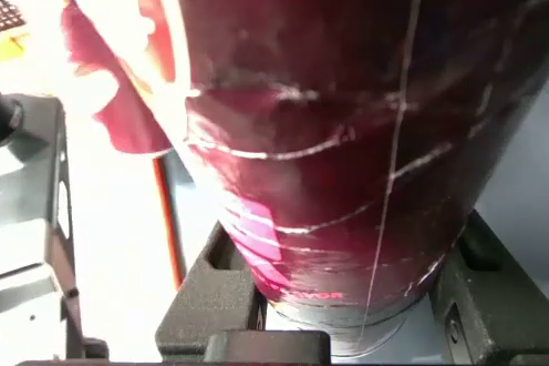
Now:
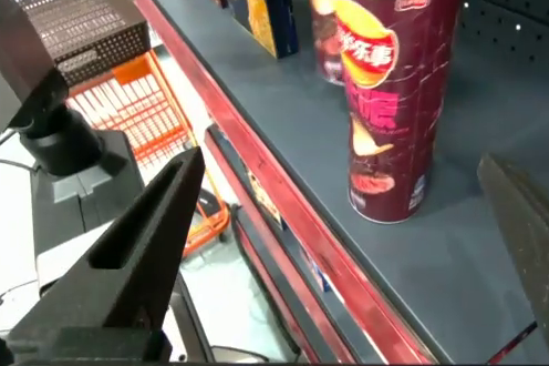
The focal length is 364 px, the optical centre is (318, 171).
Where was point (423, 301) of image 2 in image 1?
out of view
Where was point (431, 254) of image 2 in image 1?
out of view
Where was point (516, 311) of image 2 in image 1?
out of view
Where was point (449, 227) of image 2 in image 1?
out of view
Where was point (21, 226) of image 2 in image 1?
hidden
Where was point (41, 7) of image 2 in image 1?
out of view
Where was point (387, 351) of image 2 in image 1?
out of view
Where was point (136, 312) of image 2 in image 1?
on the gripper
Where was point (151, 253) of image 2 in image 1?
on the gripper
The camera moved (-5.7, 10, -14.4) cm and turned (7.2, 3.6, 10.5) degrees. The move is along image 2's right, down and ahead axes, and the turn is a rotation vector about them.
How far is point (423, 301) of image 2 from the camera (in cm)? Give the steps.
In image 1: out of view, so can't triangulate
Depth ≈ 26.1 cm
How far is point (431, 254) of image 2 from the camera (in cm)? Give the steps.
In image 1: out of view, so can't triangulate
Depth ≈ 28.3 cm
